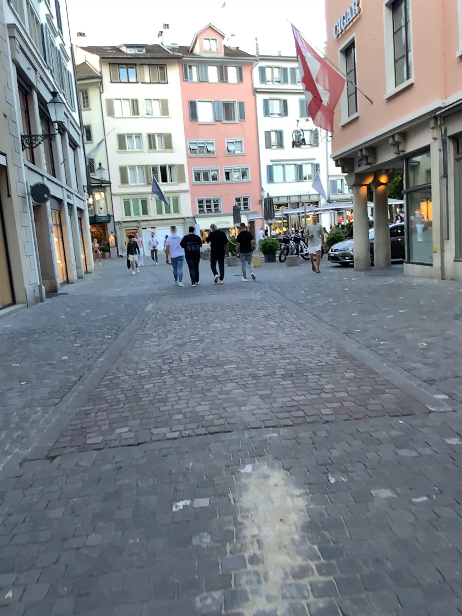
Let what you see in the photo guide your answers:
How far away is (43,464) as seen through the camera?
10.3 ft

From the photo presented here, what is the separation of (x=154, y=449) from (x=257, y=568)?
135 centimetres

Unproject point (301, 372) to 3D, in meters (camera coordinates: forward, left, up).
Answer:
(4.60, -0.63, -0.64)

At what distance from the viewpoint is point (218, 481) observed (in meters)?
2.64

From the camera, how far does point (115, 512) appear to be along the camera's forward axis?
2.45 m

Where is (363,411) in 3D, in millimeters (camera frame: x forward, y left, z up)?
(3506, -912, -753)

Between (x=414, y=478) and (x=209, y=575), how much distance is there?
115cm

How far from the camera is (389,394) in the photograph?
3.82 meters

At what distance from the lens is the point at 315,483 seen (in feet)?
8.31

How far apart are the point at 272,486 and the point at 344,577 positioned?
29.2 inches

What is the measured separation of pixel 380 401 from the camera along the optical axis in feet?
12.0

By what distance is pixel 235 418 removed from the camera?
140 inches

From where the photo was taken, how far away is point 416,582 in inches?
70.2

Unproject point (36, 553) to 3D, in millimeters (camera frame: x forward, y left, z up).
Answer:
(2189, 827, -1076)

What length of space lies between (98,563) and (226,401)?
6.49 ft

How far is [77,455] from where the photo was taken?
3217 mm
